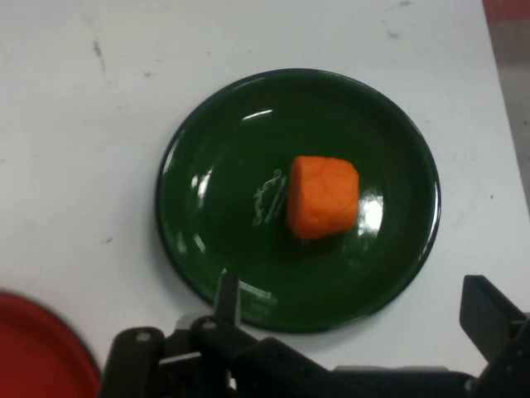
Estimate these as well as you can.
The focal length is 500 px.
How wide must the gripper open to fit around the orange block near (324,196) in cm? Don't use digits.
six centimetres

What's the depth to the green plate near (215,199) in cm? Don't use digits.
forty-two centimetres

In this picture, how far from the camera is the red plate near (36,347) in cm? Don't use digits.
thirty-seven centimetres

